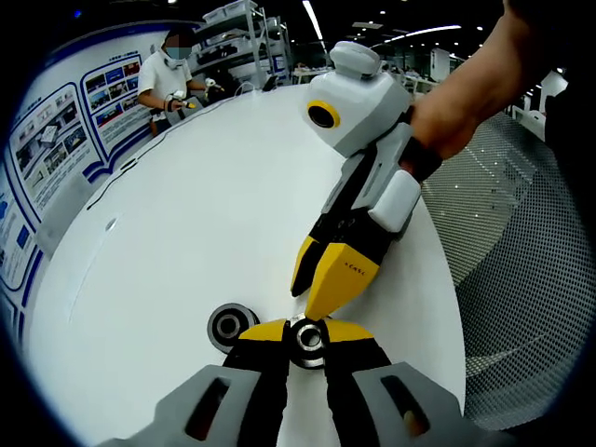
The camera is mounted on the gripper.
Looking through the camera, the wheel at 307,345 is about 11.6 centimeters away.
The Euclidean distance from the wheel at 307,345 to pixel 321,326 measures 1.7 centimeters.
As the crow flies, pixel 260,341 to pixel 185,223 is 23.1 centimeters.
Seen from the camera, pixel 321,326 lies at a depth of 11.9 centimeters.
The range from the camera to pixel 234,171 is 32.6 centimeters.
